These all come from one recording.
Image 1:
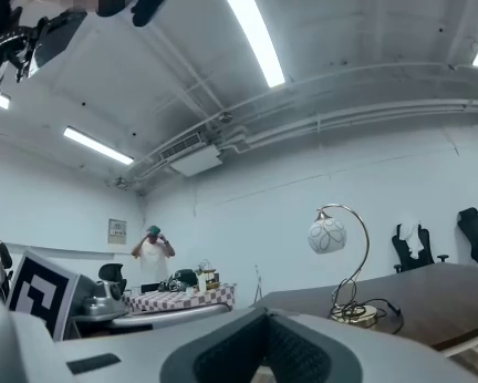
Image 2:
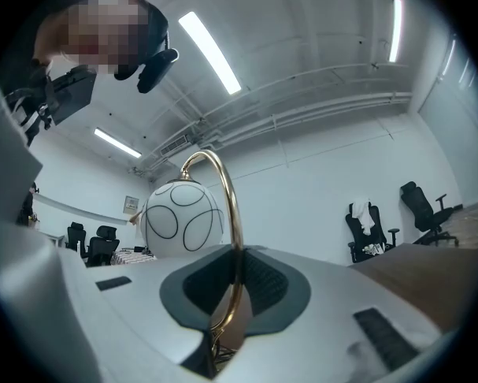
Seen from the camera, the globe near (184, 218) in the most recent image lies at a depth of 0.12 m.
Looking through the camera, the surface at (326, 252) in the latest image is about 1.40 m away.
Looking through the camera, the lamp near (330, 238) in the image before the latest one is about 0.42 m away.
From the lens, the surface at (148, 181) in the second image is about 3.49 m away.
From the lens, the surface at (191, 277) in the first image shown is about 1.79 m away.
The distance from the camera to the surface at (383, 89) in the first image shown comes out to 2.12 m.
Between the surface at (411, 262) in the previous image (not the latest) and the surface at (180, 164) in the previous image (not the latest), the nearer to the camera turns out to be the surface at (411, 262) in the previous image (not the latest).
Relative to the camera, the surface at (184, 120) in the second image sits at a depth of 2.10 m.
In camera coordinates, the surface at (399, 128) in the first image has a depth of 1.97 m.
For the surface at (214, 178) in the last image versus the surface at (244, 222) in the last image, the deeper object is the surface at (214, 178) in the last image.
